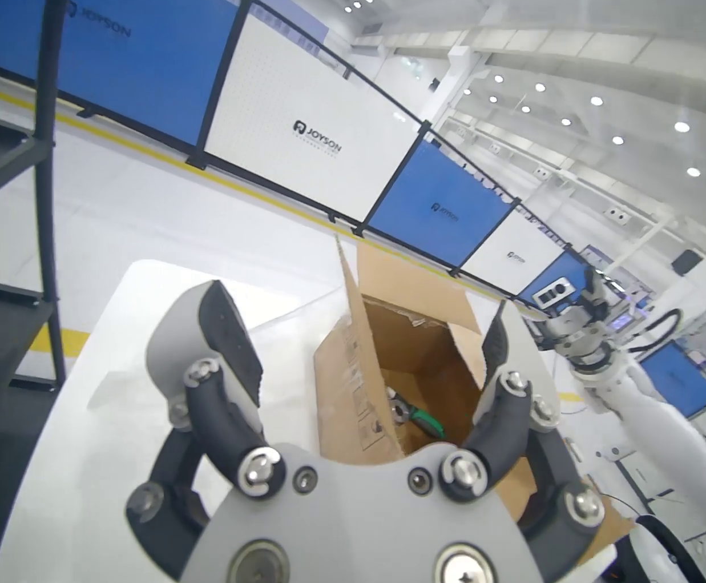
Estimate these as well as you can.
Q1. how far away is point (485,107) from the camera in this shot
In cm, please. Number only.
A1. 711.2

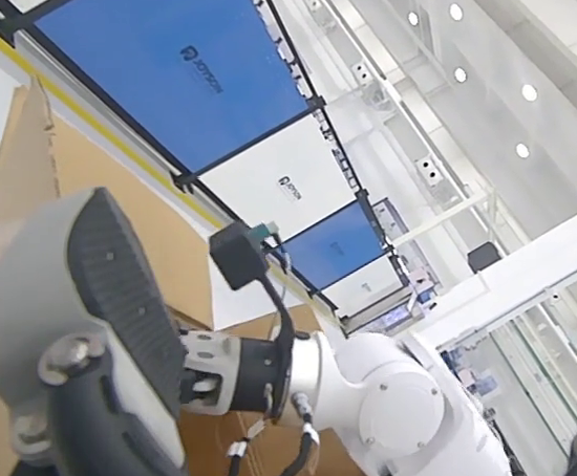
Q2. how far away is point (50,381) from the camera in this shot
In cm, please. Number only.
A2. 8.0

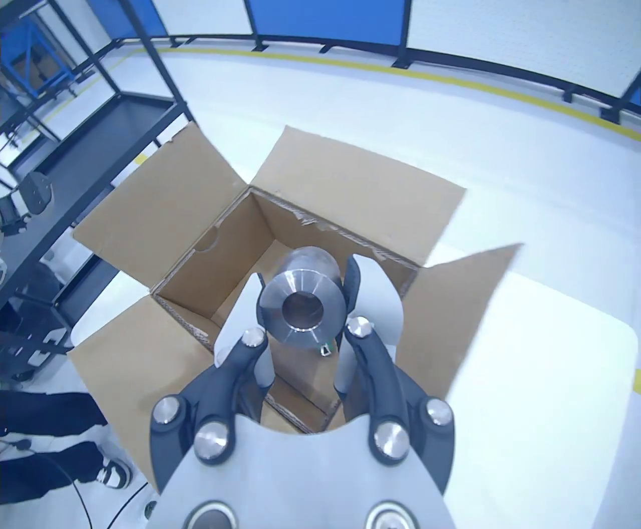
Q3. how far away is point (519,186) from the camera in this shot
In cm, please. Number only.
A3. 125.8

